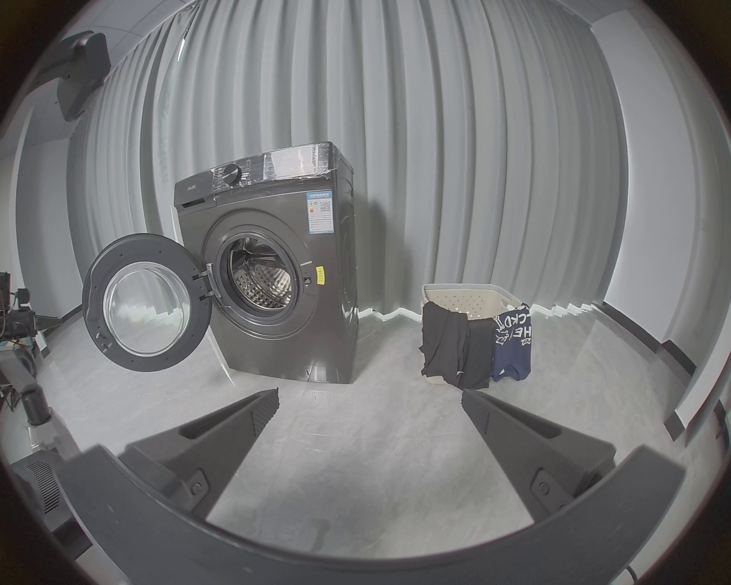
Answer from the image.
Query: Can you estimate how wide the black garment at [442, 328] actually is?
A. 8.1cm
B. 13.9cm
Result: B
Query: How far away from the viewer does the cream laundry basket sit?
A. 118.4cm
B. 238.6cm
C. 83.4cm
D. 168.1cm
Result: C
